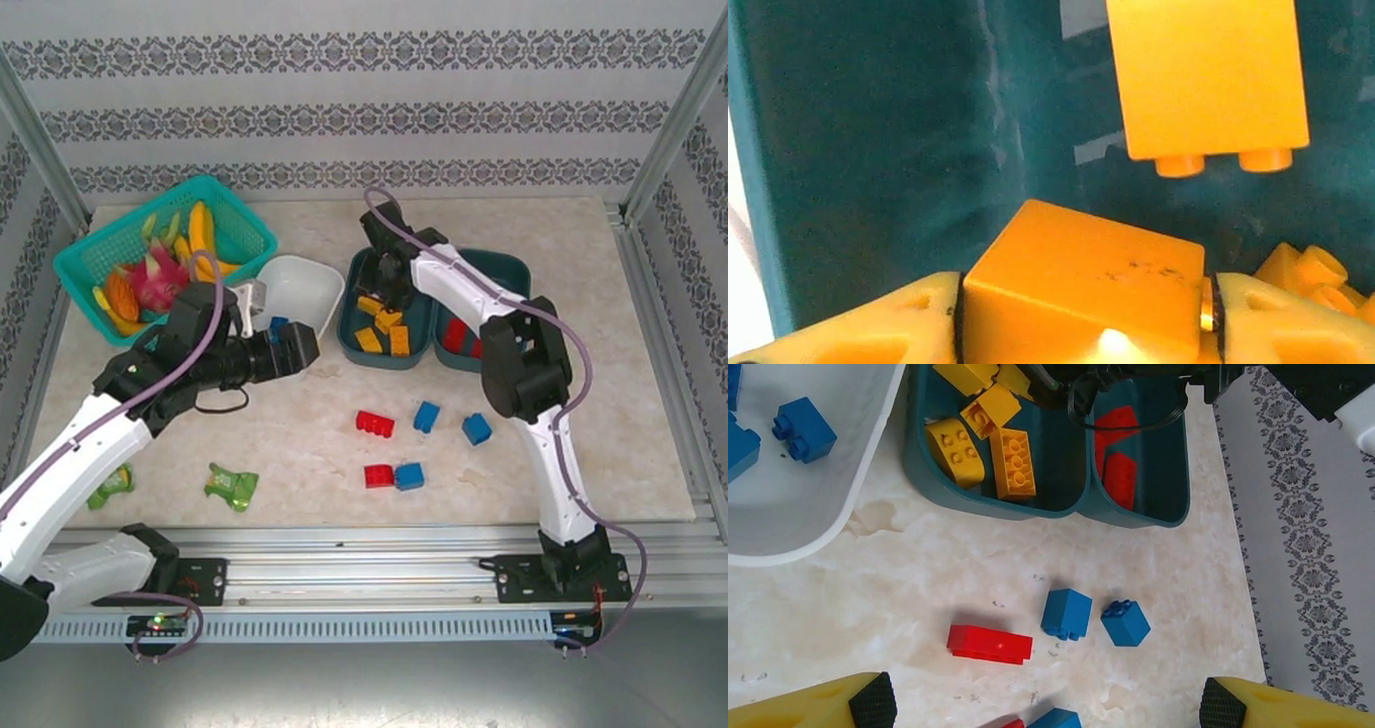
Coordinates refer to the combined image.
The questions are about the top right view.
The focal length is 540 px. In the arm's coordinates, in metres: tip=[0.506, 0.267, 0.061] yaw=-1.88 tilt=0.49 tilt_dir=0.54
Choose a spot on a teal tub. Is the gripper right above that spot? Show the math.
Teal tub: pixel (857, 43)
Spot straight below the gripper: (1091, 305)
Error right in the picture ≈ -0.047 m
Error up in the picture ≈ 0.045 m
Picture right, in the arm's axes = (cos(yaw), sin(yaw)) = (cos(-1.88), sin(-1.88)) = (-0.304, -0.953)
Picture up, in the arm's axes = (-sin(yaw), cos(yaw)) = (0.953, -0.304)
Move = error right × picture right + error up × picture up = -0.047 × (-0.304, -0.953) + 0.045 × (0.953, -0.304) = (0.057, 0.031) m
Target = tip + move = (0.506, 0.267) + (0.057, 0.031) = (0.563, 0.298) m
Length of the move = √(0.057² + 0.031²) = 0.065 m
Lined up (within 0.02 m)? 0.065 ≥ 0.02, so no
